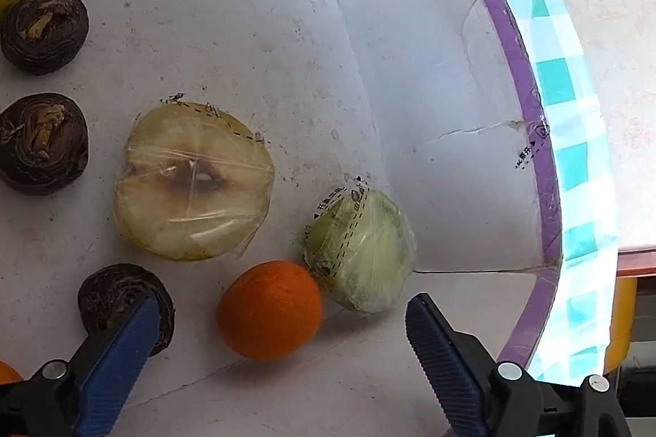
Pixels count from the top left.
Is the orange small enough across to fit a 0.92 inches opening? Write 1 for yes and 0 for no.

0

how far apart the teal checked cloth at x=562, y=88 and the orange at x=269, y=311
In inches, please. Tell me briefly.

Around 18 inches.

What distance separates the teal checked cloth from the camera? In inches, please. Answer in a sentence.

It's about 13 inches away.

